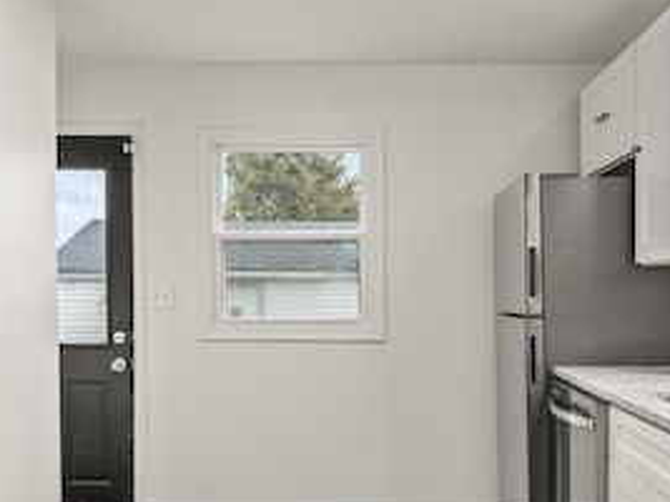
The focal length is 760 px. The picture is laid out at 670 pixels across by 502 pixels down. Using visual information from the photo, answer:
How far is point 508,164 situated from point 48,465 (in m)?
2.66

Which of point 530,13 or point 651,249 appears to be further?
point 530,13

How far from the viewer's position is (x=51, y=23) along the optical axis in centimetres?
313

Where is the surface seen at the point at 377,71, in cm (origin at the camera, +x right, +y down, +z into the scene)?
(24, -95, 415)

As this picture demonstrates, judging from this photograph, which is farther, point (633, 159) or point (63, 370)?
point (63, 370)

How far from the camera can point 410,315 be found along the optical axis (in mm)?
4054

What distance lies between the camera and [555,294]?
3.06 metres

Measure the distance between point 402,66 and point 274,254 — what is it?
1224 mm

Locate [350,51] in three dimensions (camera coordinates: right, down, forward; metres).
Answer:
(0.09, -1.00, 3.95)

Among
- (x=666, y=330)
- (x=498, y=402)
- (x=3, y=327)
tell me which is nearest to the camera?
(x=3, y=327)

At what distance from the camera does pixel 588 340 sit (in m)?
3.06

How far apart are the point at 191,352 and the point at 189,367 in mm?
82

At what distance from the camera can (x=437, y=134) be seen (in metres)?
4.11

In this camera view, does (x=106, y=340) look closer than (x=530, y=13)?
No

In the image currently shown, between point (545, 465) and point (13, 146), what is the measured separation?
2.38m

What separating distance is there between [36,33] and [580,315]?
7.81ft

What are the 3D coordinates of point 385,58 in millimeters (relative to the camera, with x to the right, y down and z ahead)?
(274, -997, 4071)

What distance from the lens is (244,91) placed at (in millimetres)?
4180

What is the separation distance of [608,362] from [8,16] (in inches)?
103

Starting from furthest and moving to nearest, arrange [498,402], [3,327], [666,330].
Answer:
1. [498,402]
2. [666,330]
3. [3,327]

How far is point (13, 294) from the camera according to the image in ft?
8.91

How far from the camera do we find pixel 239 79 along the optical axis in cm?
418

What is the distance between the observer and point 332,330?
4079mm
